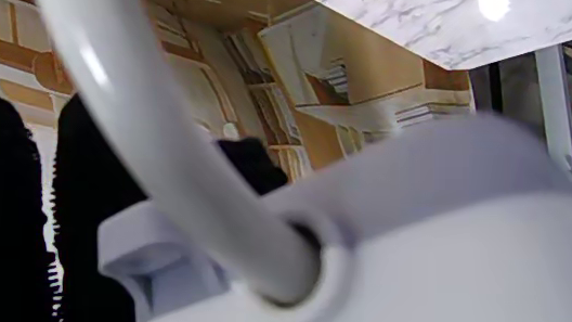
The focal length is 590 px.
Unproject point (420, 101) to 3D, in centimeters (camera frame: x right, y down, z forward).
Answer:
(28.3, -13.1, 141.3)

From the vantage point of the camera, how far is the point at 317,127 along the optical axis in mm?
1119

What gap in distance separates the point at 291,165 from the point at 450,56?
26.7 cm

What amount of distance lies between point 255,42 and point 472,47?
0.38 meters

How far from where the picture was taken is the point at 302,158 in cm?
100.5

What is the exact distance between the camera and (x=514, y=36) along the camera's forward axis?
826 mm

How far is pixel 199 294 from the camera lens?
66 millimetres

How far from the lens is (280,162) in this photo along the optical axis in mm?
936

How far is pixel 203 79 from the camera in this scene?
2.853ft

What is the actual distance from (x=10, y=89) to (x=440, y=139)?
59.0cm

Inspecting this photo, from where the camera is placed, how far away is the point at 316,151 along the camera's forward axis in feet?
3.50

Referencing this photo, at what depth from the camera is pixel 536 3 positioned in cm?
74.6

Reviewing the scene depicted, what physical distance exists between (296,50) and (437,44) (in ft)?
1.36

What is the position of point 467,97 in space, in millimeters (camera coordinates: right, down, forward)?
(387, -142, 1452)

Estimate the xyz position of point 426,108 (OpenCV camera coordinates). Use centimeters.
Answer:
(29.3, -11.4, 141.1)

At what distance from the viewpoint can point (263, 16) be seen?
114.9 cm
